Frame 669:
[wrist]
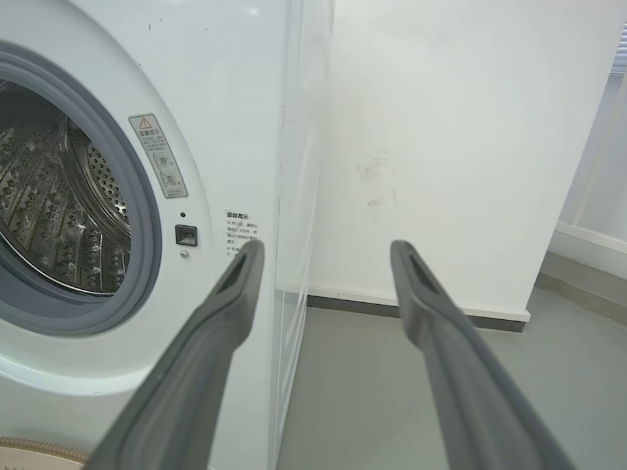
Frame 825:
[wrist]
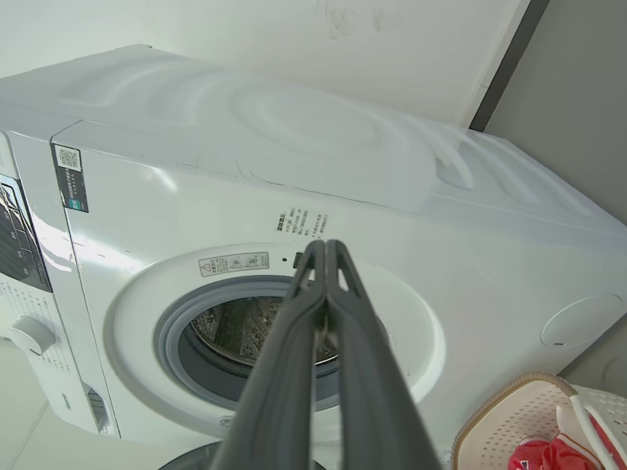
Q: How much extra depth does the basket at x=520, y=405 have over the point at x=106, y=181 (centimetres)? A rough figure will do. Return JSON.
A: {"estimate_cm": 18}
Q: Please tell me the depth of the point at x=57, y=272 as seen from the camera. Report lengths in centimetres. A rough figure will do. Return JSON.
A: {"estimate_cm": 36}
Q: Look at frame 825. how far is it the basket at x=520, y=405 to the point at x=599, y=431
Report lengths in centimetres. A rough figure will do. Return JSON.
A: {"estimate_cm": 14}
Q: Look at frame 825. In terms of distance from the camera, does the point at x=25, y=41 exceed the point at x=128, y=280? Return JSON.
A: {"estimate": true}
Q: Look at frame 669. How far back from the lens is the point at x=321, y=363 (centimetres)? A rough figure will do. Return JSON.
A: {"estimate_cm": 85}
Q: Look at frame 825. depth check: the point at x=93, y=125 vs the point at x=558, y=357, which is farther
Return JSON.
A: {"estimate": "point at x=558, y=357"}
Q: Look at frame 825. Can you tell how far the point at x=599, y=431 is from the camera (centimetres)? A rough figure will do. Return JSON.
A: {"estimate_cm": 34}
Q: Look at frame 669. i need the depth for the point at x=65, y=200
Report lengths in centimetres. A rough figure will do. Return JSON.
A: {"estimate_cm": 69}
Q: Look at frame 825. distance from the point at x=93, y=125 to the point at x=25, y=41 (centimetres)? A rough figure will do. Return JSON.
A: {"estimate_cm": 76}
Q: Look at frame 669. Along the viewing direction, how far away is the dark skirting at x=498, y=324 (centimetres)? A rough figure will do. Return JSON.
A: {"estimate_cm": 101}
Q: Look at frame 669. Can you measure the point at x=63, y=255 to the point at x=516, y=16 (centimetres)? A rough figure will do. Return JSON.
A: {"estimate_cm": 113}
